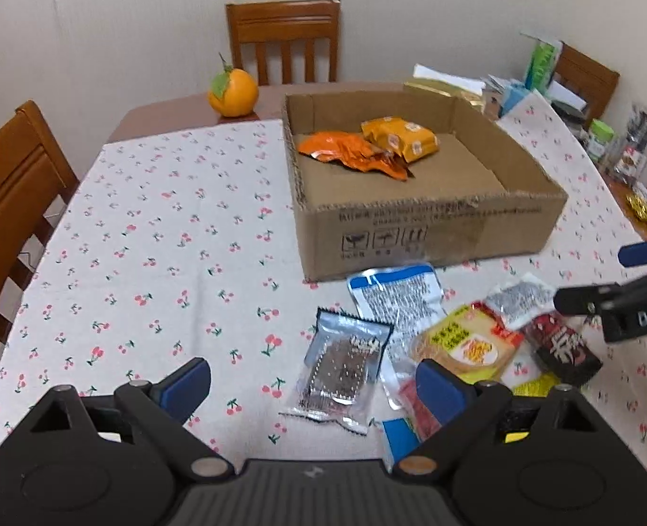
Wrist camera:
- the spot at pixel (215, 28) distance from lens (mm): 999
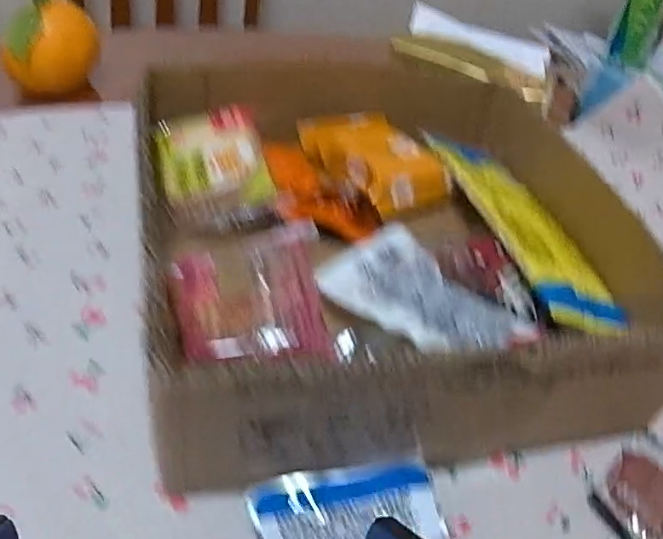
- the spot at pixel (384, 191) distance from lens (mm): 356
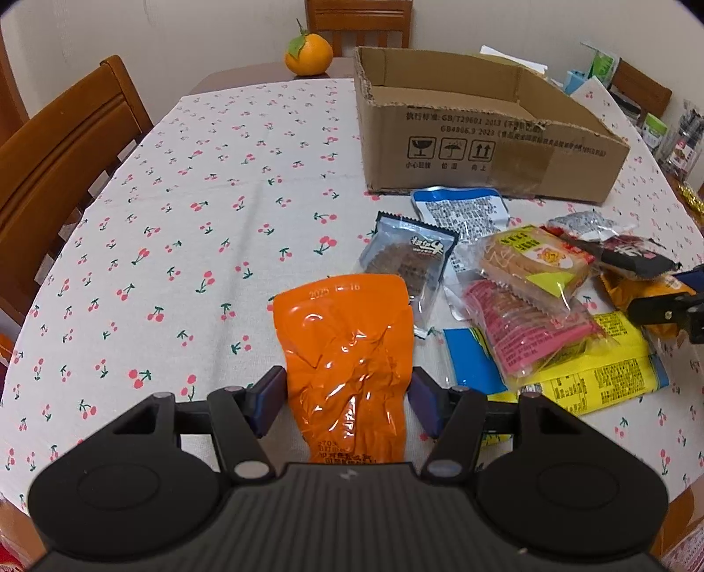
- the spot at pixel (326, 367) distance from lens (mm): 139
